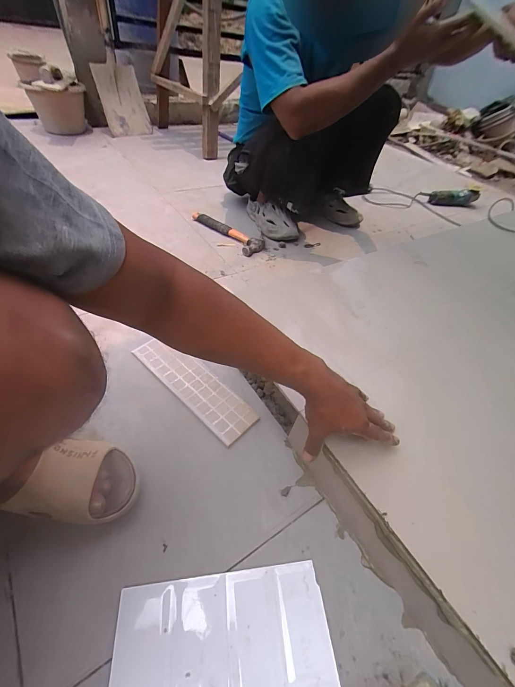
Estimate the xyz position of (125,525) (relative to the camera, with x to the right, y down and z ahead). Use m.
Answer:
(-0.187, 0.257, 0.434)

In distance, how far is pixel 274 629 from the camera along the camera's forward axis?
1.216 ft

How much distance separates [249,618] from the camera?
0.376 meters

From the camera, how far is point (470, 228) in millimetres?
953

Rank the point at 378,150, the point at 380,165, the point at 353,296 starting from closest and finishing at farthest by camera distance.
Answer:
the point at 353,296 → the point at 378,150 → the point at 380,165

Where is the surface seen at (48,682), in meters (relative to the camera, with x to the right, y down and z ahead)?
(-0.223, 0.363, 0.329)

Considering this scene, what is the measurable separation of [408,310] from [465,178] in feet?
5.857

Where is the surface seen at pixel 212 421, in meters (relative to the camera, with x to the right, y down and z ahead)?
(-0.080, 0.140, 0.551)

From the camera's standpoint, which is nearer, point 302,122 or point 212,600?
point 212,600

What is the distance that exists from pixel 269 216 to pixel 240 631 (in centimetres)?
103.1

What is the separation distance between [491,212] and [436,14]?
76.5 cm

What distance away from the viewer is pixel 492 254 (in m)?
0.849

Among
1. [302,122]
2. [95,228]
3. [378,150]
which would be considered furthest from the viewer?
[378,150]

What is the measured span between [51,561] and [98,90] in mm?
1777

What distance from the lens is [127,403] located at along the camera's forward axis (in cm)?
56.3

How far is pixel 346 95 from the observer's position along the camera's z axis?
2.332 ft

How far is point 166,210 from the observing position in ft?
3.654

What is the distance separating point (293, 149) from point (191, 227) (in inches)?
16.08

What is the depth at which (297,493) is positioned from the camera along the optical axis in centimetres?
48.8

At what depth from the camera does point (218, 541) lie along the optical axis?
0.432m

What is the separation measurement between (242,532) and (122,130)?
1836mm

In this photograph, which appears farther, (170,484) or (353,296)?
(353,296)

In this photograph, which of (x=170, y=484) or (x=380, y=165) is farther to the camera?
(x=380, y=165)
